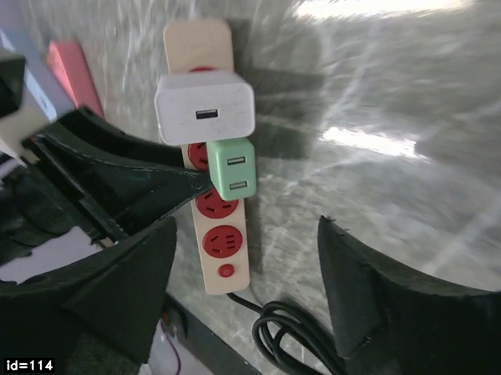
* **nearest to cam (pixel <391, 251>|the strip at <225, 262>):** Pixel <391, 251>
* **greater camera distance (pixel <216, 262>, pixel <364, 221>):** Pixel <216, 262>
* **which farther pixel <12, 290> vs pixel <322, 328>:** Pixel <322, 328>
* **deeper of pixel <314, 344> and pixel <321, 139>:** Pixel <314, 344>
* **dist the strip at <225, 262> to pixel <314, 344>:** 4.4 in
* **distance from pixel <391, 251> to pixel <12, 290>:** 8.0 in
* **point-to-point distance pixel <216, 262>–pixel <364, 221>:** 5.7 in
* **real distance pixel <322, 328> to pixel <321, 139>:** 7.3 in
